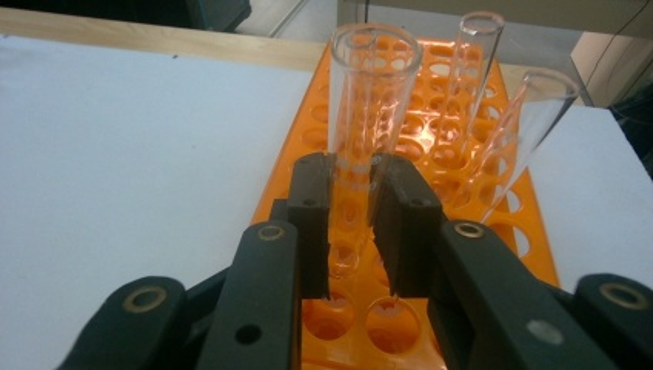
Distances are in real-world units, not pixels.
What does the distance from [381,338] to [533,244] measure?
0.248 feet

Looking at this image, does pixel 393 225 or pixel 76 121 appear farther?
pixel 76 121

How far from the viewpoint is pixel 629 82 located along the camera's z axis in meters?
1.228

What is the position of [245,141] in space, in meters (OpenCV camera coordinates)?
(-0.060, -0.032, 0.249)

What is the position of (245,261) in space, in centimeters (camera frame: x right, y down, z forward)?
(-1.6, 1.5, 6.5)

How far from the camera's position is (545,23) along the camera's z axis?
46.15 inches

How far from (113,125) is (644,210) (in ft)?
1.238

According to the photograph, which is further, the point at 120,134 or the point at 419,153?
the point at 120,134

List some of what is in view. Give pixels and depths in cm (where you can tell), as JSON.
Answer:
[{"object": "orange rack", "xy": [464, 154], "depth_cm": 16.9}, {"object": "clear test tube", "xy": [373, 85]}]

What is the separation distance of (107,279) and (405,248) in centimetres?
16.9

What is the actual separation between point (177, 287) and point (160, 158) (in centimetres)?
20.1

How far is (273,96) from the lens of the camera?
288 millimetres

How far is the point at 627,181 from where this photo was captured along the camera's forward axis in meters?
0.229

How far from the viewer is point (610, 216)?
20.8 cm

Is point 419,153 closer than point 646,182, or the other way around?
point 419,153

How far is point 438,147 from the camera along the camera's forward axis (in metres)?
0.173

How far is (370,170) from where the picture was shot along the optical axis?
0.272 ft

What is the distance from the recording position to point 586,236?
0.652 feet
